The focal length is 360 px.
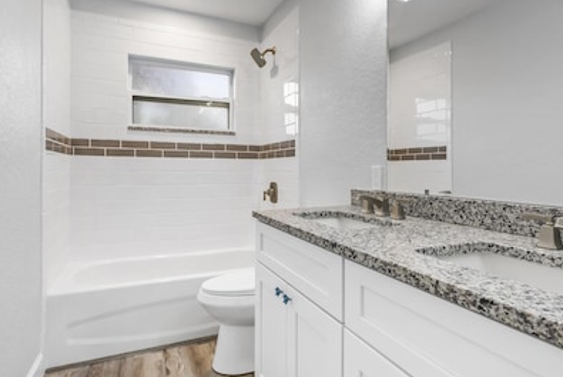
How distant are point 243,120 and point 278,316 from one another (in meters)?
2.16

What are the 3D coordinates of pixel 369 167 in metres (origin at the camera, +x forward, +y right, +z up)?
(1.80, 0.46, 0.11)

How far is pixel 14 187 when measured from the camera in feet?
5.23

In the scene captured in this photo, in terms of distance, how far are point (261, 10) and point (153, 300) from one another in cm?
231

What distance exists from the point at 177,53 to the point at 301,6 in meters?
1.13

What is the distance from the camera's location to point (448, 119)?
1332 mm

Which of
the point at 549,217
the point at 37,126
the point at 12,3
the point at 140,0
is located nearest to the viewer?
the point at 549,217

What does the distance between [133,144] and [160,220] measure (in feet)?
2.07

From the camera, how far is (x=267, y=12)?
2.97 m

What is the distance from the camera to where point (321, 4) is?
221 cm

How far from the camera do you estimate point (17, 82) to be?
163cm

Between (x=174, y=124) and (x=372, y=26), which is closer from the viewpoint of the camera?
(x=372, y=26)

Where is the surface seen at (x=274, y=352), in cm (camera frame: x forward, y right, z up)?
(146, -2, -65)

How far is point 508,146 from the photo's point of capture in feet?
3.65

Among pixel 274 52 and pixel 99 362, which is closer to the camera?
pixel 99 362

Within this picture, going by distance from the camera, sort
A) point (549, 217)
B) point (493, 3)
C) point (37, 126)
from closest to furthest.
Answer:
1. point (549, 217)
2. point (493, 3)
3. point (37, 126)

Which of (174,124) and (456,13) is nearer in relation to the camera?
(456,13)

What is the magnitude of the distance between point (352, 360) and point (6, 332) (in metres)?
1.39

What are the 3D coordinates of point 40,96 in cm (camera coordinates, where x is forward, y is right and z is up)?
(196, -122, 47)

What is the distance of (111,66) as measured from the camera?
2858 mm

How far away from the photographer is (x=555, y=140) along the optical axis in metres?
0.97

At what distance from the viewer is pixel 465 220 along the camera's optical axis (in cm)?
124

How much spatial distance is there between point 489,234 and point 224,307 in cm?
134
